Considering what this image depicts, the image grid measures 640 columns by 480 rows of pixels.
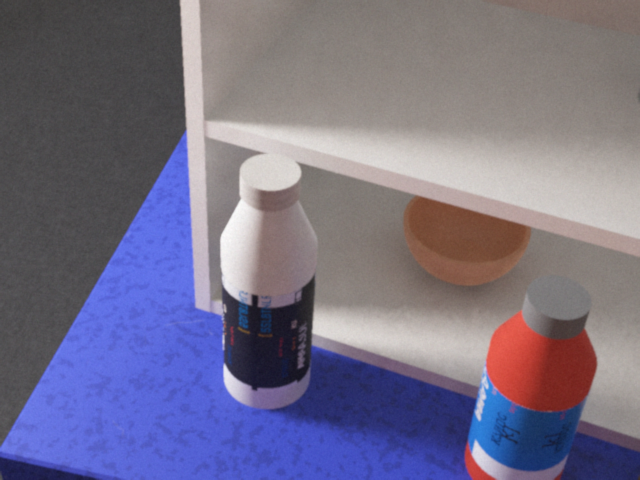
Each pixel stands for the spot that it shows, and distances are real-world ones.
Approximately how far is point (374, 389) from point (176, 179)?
0.237 meters

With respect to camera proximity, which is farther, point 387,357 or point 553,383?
point 387,357

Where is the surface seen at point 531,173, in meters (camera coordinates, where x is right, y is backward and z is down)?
(0.108, -0.510, -0.034)

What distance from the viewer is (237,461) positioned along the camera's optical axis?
541 millimetres

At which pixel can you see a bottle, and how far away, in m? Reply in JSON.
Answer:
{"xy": [268, 286], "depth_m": 0.507}

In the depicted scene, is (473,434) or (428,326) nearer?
(473,434)

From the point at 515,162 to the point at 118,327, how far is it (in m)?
0.262

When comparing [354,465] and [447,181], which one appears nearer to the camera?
[447,181]

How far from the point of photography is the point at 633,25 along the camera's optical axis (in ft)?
2.042

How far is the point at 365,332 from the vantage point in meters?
0.605

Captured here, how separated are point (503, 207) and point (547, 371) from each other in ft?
0.272

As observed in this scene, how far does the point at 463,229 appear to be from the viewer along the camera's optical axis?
0.670 metres

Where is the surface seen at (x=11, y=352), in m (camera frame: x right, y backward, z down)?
(-0.497, -1.610, 0.181)

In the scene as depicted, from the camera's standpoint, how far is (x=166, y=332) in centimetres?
61.1

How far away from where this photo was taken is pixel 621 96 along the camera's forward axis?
57.0cm

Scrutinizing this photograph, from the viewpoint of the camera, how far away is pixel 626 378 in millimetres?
586

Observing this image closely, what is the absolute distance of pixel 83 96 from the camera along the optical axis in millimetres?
2183

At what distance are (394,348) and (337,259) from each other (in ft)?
0.277
